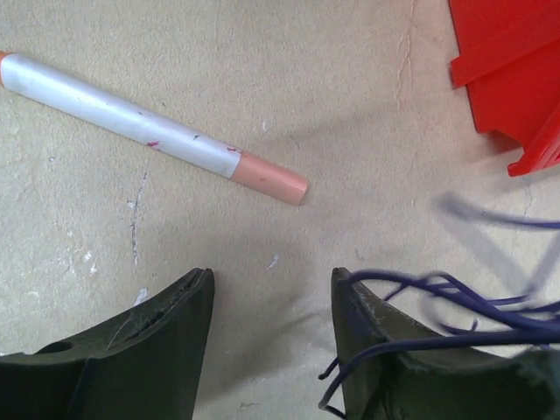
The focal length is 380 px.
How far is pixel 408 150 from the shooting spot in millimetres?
185

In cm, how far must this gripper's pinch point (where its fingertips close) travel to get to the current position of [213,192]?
4.2

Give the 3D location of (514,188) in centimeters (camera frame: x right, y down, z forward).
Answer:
(12.9, -1.2, 20.2)

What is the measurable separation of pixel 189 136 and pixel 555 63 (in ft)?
0.48

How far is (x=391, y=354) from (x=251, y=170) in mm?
99

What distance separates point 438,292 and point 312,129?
102 mm

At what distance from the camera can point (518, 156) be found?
0.670 ft

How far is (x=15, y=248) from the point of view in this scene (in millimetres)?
137

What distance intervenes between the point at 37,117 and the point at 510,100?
19.9 cm

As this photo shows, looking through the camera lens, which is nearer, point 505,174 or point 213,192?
point 213,192

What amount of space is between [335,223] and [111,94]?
106 millimetres

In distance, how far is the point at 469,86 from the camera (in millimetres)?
191

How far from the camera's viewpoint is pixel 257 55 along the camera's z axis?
0.17 metres

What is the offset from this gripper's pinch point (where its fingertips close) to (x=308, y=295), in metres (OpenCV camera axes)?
(0.016, 0.011, 0.018)

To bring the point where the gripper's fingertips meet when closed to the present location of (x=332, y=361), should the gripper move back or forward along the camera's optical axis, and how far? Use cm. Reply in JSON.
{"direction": "forward", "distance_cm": 2.0}

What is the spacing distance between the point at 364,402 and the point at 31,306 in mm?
122

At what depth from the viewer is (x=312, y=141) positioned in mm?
171

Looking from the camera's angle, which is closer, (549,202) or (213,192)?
(213,192)

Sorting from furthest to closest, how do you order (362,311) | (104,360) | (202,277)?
1. (202,277)
2. (362,311)
3. (104,360)

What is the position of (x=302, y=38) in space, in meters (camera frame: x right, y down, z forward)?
(0.010, -0.078, 0.172)

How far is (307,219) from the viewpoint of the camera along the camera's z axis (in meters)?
0.17

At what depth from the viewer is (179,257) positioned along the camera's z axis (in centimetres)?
15.2

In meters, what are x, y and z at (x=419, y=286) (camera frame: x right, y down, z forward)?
(0.069, 0.038, 0.182)

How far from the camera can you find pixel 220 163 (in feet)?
0.49

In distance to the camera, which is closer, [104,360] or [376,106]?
[104,360]

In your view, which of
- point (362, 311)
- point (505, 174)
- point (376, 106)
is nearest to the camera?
point (362, 311)

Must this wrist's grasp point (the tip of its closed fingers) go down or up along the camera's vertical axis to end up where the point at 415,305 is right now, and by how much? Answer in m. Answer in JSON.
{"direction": "down", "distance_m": 0.020}
